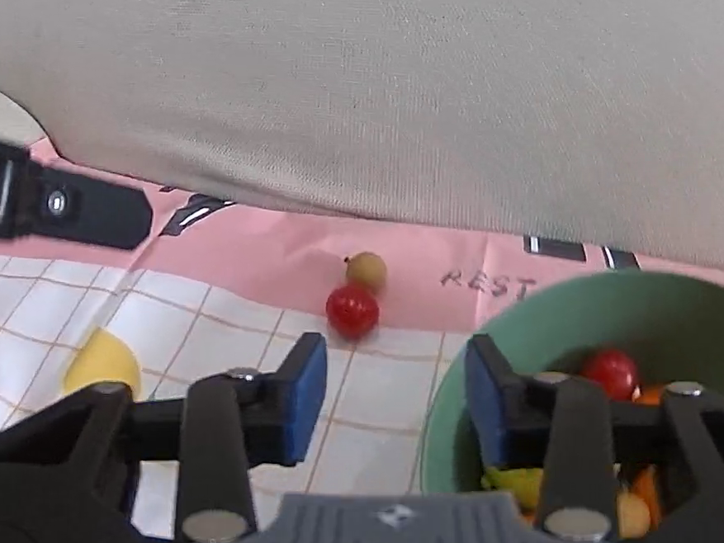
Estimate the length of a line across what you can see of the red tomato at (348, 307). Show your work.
Real span ≈ 3.1 cm
Edges: (332, 291), (371, 329)
Span in pixels = √((371 − 332)² + (329 − 291)²) = 54 px
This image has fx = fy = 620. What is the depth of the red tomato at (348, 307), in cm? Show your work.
Distance from the camera = focal length × real span / span in pixels = 620 × 3.1 / 54 = 35.6 cm
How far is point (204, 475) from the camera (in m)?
0.066
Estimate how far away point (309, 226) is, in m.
0.440
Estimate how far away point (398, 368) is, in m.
0.330
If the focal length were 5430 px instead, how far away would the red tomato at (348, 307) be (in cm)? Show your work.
Distance from the camera = focal length × real span / span in pixels = 5430 × 3.1 / 54 = 311.7 cm
